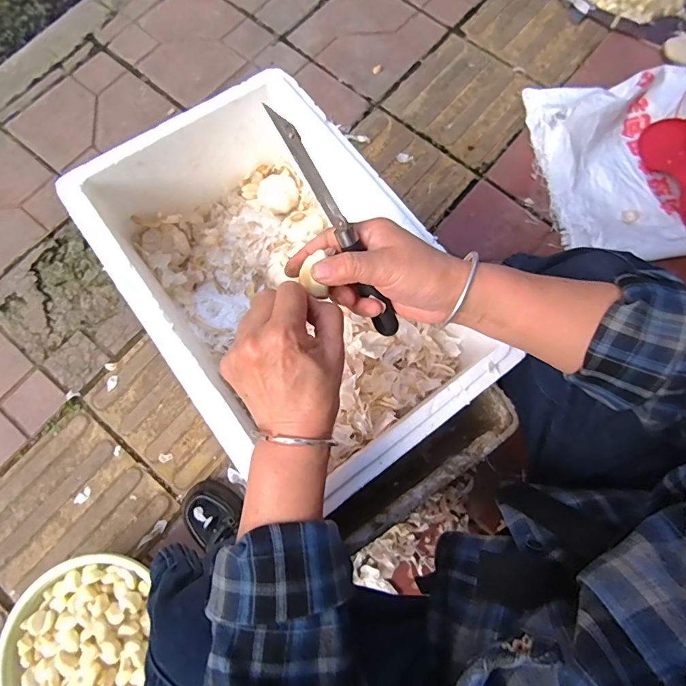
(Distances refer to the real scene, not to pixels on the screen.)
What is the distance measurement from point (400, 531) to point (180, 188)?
0.653 metres

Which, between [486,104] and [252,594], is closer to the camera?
[252,594]

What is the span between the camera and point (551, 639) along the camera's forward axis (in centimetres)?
20.4

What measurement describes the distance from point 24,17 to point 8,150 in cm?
46.9

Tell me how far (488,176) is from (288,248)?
0.614 meters

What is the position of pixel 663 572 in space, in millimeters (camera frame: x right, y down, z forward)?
(156, 111, 201)

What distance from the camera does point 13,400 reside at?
790 millimetres

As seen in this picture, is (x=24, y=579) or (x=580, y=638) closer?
(x=580, y=638)

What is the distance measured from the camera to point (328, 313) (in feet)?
0.966

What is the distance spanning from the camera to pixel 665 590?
19.1cm

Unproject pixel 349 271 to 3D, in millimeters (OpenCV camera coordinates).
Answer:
(4, -49, 283)

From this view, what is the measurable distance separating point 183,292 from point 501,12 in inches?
44.46

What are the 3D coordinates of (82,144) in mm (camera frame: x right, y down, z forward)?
(-593, -452, 944)

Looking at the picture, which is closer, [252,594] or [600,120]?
[252,594]

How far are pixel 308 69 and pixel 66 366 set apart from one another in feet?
2.873

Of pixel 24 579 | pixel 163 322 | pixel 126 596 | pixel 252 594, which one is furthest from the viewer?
pixel 24 579

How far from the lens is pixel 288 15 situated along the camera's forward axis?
104.5 centimetres

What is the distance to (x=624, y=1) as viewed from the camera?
103.5cm

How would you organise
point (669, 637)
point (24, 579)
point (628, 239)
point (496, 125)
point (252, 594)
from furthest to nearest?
1. point (496, 125)
2. point (628, 239)
3. point (24, 579)
4. point (252, 594)
5. point (669, 637)

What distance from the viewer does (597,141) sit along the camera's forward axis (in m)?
0.917

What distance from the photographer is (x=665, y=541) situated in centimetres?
21.7

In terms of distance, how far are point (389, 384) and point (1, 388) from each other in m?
0.797

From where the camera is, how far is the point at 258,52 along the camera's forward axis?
101.9cm
